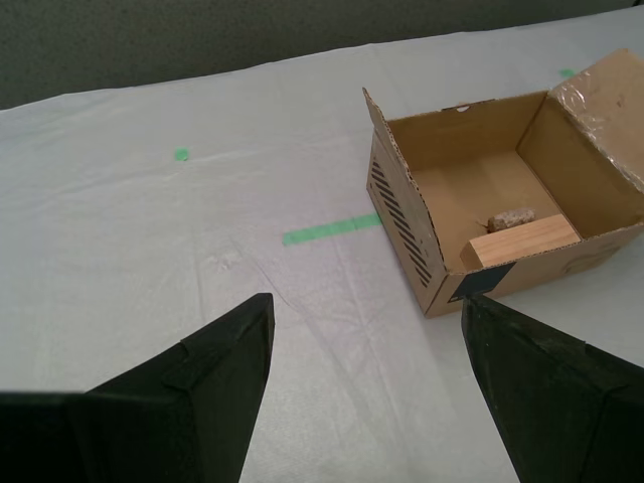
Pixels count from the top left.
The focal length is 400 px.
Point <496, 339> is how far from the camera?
85 mm
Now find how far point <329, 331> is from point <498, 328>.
345 mm
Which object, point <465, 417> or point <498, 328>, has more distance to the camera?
Point <465, 417>
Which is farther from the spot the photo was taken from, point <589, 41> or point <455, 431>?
Point <589, 41>
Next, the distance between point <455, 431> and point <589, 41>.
746 mm
